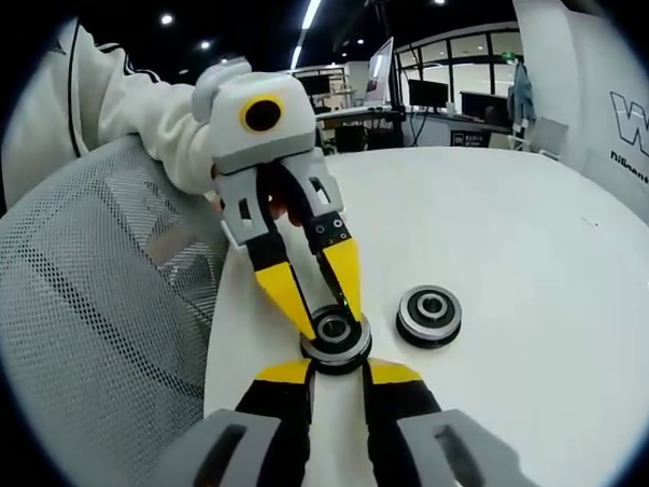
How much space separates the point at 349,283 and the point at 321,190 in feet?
0.219

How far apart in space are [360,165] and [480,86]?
3.886 metres

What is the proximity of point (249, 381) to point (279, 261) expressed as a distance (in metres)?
0.080

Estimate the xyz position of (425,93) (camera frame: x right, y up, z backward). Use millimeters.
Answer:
(1151, 1769, -2038)

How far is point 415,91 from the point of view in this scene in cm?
203.8

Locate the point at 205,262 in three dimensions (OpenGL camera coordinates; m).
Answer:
(-0.130, -0.019, -0.223)

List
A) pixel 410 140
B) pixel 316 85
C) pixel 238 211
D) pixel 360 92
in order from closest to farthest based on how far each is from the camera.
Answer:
1. pixel 238 211
2. pixel 410 140
3. pixel 316 85
4. pixel 360 92

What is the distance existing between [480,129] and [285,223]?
90.04 inches

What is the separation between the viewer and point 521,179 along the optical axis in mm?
347

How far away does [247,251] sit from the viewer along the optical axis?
0.240 metres

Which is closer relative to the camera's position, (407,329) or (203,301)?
(407,329)

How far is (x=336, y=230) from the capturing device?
0.452 feet

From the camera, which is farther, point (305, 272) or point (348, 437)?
point (305, 272)

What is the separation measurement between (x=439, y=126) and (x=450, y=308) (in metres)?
2.225

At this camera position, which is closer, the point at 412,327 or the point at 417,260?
the point at 412,327

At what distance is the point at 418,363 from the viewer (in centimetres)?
11.4

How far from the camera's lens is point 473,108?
2345mm

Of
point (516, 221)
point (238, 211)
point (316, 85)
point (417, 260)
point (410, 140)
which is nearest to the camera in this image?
point (238, 211)

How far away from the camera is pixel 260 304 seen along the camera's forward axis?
0.569ft

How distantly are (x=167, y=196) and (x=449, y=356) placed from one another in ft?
0.977

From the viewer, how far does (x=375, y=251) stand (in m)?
0.210

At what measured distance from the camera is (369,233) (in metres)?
0.236

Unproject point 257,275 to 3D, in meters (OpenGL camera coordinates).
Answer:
(-0.037, -0.017, -0.122)
